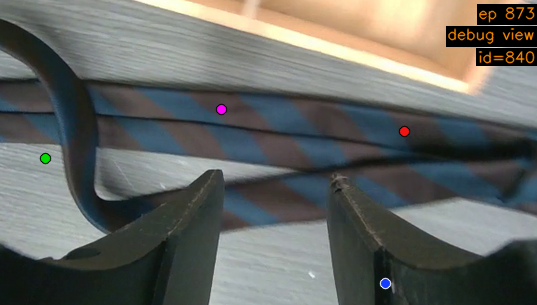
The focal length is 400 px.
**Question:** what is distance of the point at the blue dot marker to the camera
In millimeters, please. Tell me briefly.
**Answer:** 68 mm or so.

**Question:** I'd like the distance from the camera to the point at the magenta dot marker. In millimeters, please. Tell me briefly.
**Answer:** It's about 241 mm away.

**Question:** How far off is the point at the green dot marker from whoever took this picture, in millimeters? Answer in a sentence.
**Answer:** The point at the green dot marker sits about 259 mm away.

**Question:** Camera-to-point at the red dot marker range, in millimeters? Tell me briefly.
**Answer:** It's roughly 245 mm from the lens.

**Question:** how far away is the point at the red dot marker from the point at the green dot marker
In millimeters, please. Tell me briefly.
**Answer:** About 229 mm, straight-line.

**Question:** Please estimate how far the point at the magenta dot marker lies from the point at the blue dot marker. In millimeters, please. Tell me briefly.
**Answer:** The distance is about 186 mm.

